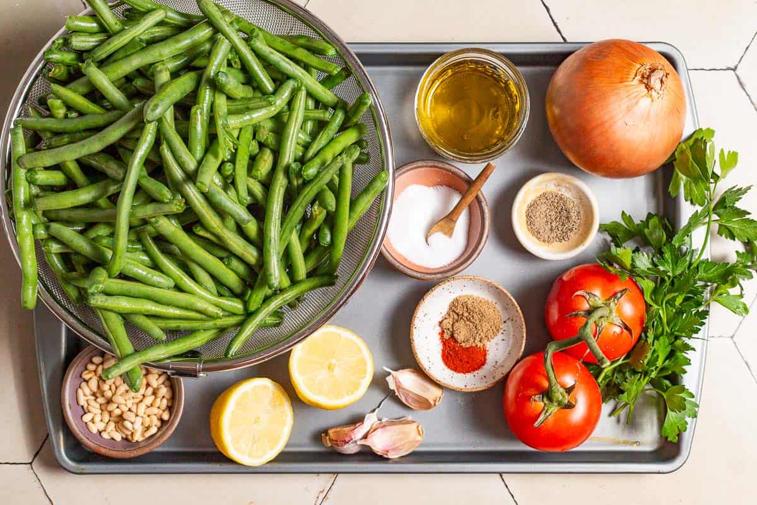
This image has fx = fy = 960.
How broad is the small pink bowl at x=476, y=217 (metres)?
=> 0.077 m
would the glass bowl of olive oil at x=472, y=105 be more than 0.2 m across
=> No
Any idea how wide the tomato on the vine at x=563, y=418 is (metres)?
=> 0.063 m
Please estimate the real-world length of the green bean at x=279, y=190, taking its longest visible dimension. I need it in metres.
=> 0.113 m
What's the white speckled bowl at x=495, y=348's width (metres)?
=> 0.074 m
In the real world, how wide is the yellow onion at x=617, y=108 (metres)?
=> 0.088 m
